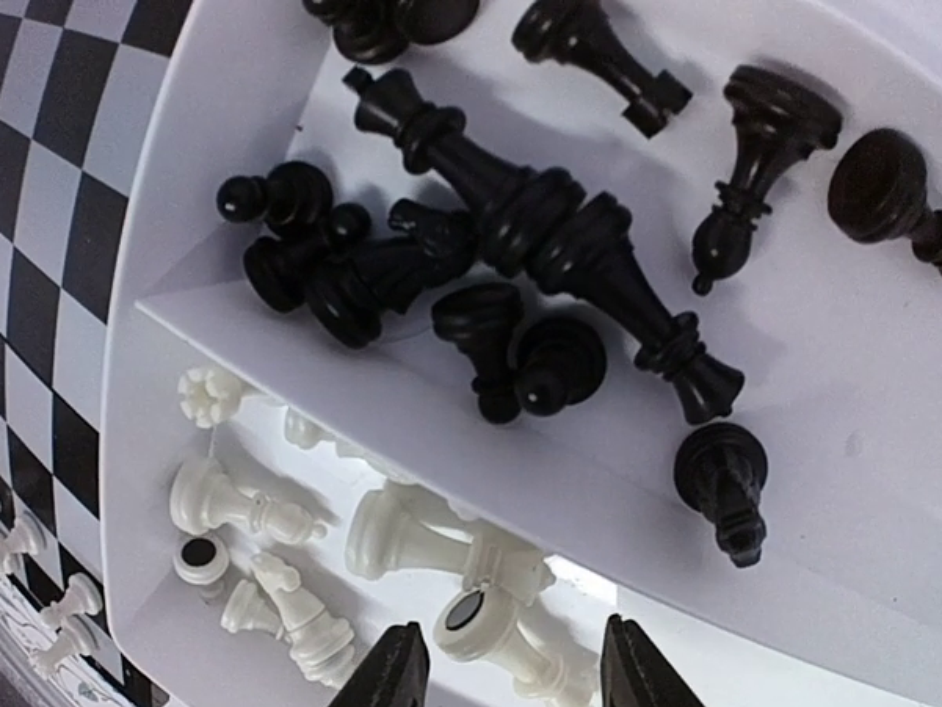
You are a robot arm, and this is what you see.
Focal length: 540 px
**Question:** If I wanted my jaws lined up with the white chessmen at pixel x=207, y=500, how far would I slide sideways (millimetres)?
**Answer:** 69 mm left

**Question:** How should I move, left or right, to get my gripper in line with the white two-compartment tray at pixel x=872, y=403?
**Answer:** right

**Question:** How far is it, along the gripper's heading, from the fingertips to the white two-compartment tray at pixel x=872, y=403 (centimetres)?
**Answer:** 1.1 cm

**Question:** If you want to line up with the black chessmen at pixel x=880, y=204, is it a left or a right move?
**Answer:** right

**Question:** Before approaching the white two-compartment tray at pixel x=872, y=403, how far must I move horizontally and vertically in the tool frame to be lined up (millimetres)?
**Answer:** 67 mm right, 46 mm up

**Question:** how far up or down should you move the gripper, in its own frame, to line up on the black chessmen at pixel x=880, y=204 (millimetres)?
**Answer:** 83 mm up

